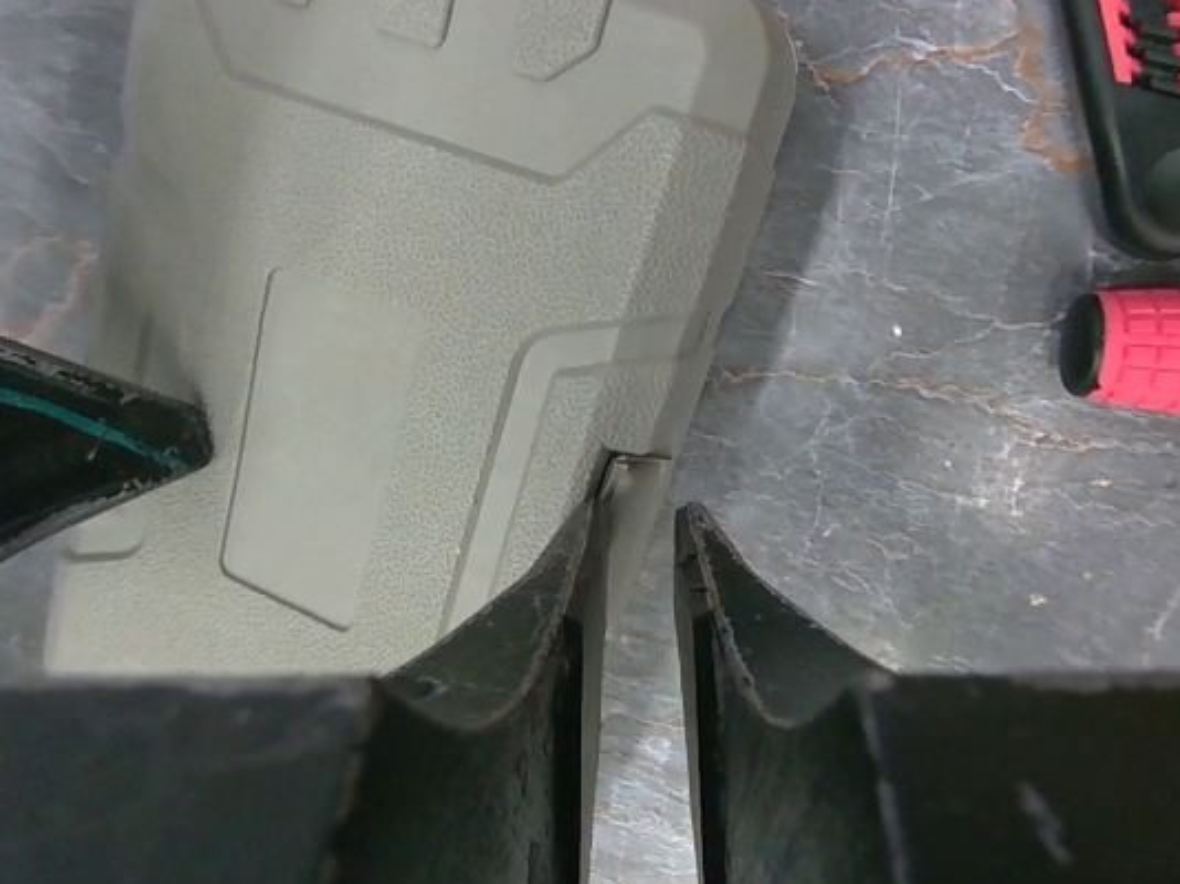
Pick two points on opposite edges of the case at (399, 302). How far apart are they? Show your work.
Real size ~ 11.9 cm
Endpoints: (106, 260), (712, 347)
Size in pixels = sqrt((712 - 106)**2 + (347 - 260)**2) = 612 px
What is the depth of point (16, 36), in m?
0.220
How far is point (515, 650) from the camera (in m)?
0.086
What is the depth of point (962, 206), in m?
0.169
